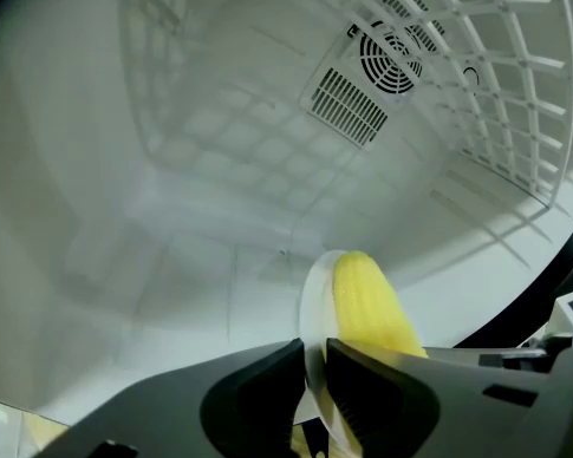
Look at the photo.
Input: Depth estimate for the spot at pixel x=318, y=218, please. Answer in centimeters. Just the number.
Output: 24.6
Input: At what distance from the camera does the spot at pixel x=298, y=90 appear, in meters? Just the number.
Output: 0.156
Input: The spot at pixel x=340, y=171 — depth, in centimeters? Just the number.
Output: 21.3
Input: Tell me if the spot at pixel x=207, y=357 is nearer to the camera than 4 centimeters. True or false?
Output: false
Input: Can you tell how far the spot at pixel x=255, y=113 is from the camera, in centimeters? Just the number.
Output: 16.4
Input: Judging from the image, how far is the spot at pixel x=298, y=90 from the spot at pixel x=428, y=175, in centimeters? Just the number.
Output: 22.1
